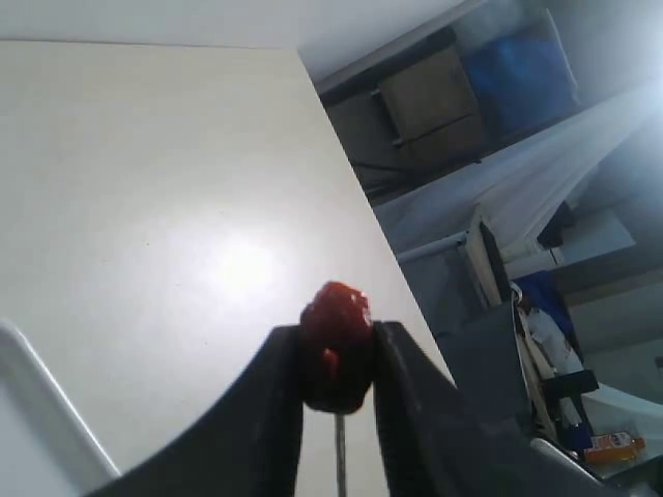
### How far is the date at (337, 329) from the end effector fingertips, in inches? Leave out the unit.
0.5

